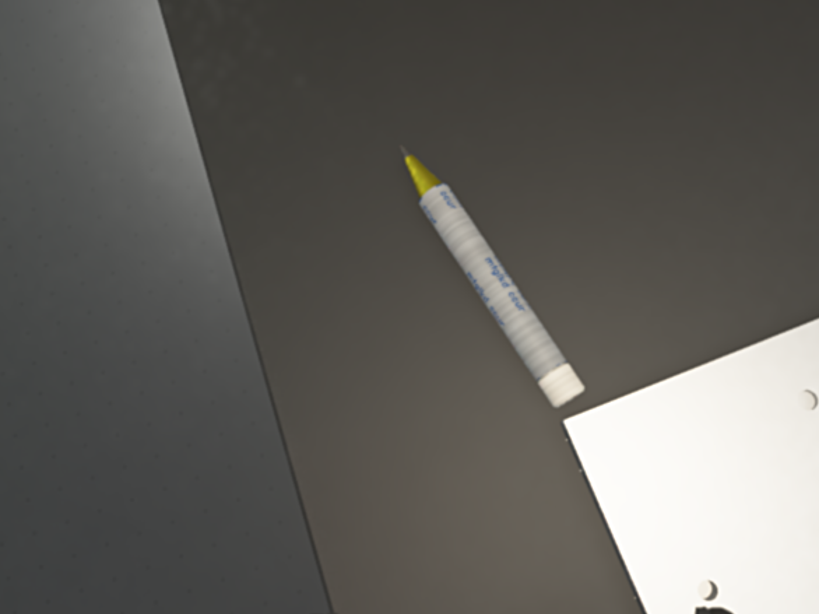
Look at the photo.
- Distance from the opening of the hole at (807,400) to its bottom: 0.003 m
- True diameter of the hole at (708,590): 0.007 m
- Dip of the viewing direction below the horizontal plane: 74°
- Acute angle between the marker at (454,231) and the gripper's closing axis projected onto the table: 59°
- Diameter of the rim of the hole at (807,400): 0.008 m
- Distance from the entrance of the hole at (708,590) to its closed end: 0.009 m
